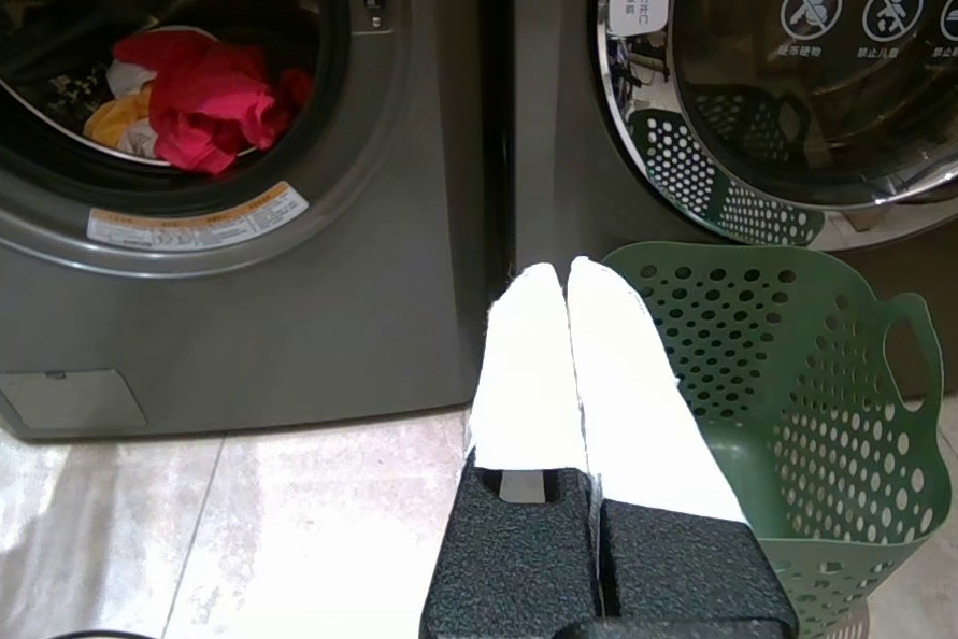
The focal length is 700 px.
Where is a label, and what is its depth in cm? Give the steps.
Location: (200, 232)
Endpoints: (90, 238), (308, 206)
Apparent span = √((308 − 90)² + (238 − 206)²) = 220 px
Real span ≈ 23.2 cm
Distance from the camera = focal length × real span / apparent span = 700 × 23.2 / 220 = 73.8 cm
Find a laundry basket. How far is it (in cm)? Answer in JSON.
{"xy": [774, 322], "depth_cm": 82.5}
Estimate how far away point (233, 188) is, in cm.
73.2
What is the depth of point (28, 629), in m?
0.761
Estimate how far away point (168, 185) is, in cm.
76.5
